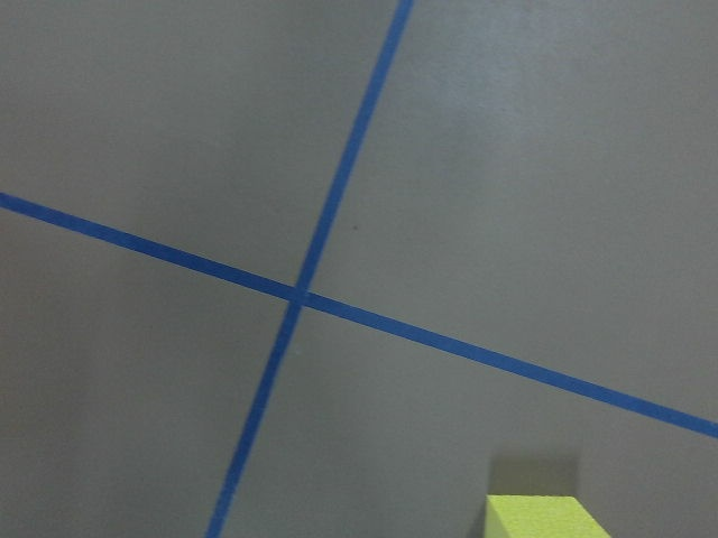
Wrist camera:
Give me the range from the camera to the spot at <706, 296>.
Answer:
363 mm.
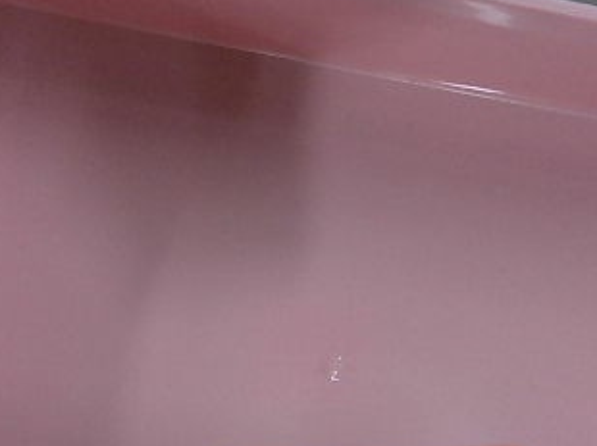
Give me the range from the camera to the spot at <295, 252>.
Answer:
332 mm.
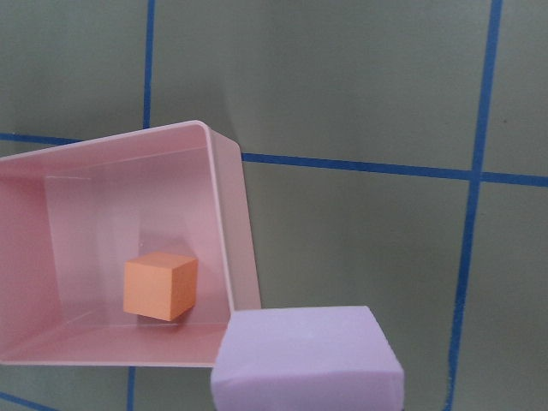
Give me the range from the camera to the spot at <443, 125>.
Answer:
415 mm.
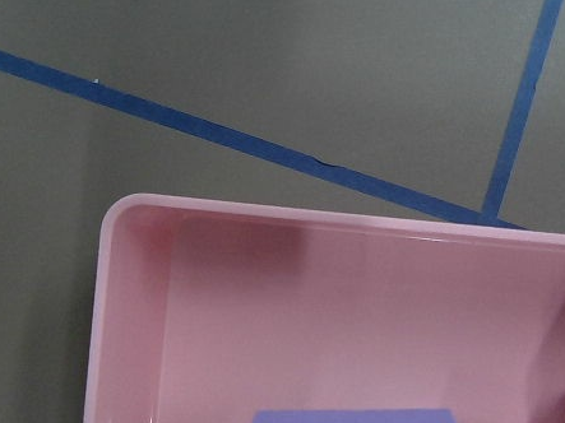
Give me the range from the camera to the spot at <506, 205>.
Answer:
325 mm.
